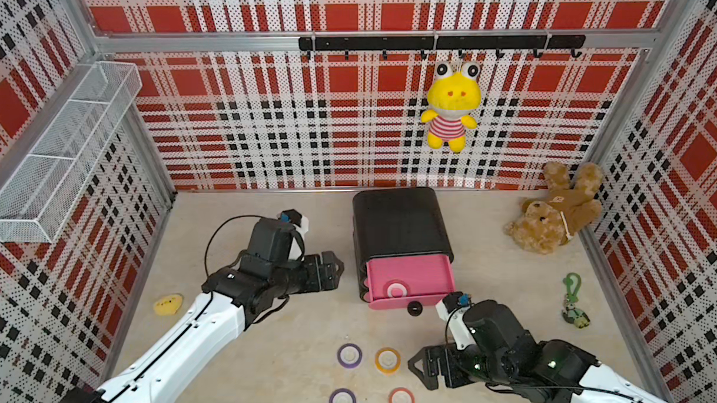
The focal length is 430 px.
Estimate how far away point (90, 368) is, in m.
0.920
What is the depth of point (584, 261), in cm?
109.4
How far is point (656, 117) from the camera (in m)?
0.956
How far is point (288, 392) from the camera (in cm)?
88.3
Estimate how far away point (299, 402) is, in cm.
86.5
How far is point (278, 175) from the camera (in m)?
1.265
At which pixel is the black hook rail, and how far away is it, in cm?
(308, 45), 90.3 cm
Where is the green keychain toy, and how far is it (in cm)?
(573, 279), 105.0 cm
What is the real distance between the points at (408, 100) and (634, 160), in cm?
55.7
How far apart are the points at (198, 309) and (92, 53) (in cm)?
69.7
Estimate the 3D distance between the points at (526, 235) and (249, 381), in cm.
73.0
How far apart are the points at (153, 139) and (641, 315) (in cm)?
128.9
